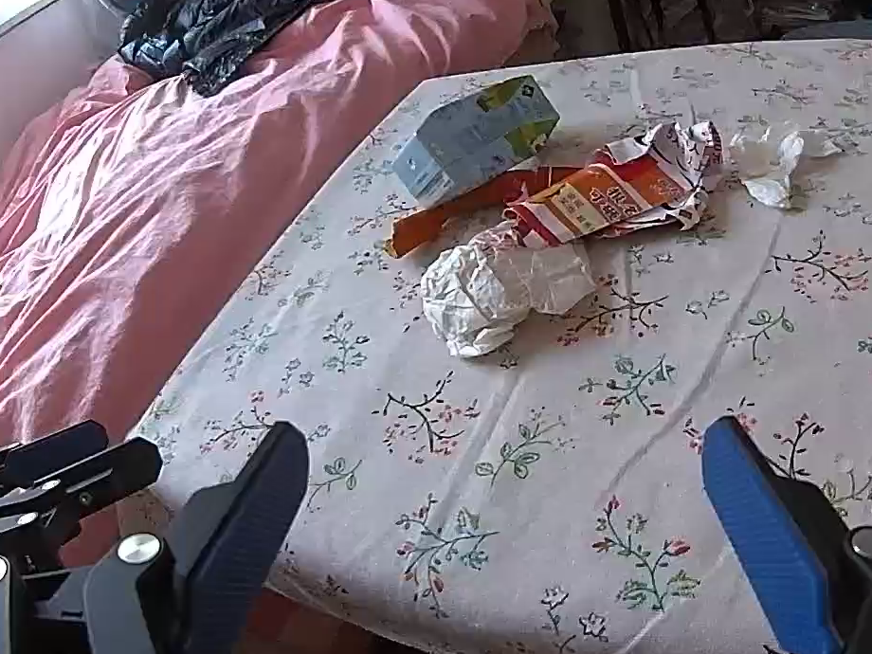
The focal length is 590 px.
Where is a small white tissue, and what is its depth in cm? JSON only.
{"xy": [485, 284], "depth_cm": 29.3}
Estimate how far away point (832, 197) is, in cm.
30.3
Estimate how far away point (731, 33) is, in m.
1.393
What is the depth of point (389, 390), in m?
0.299
